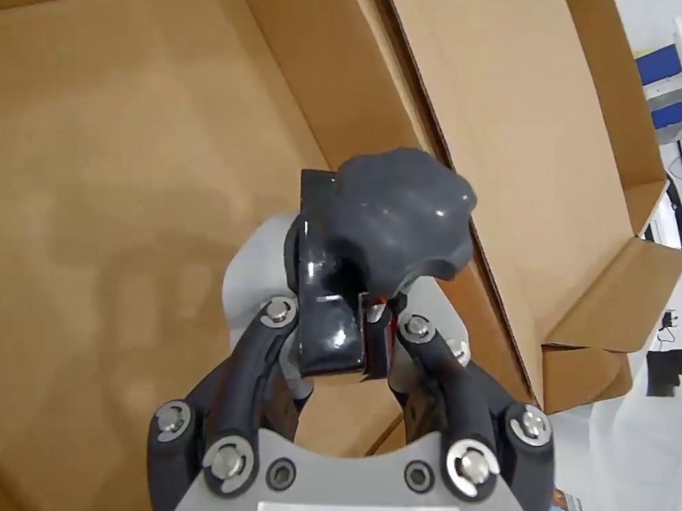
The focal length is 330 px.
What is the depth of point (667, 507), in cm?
25.9
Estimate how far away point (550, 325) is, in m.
0.23
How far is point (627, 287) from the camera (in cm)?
25.5
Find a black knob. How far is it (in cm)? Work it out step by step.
Location: (400, 213)
Edges: (327, 218), (469, 229)
Span in the image = √((469 − 327)² + (229 − 218)²) = 142 px
Real span ≈ 3.2 cm
Distance from the camera = focal length × real span ÷ span in the image = 330 × 3.2 ÷ 142 = 7.4 cm
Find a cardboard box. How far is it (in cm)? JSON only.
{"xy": [144, 63], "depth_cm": 15.1}
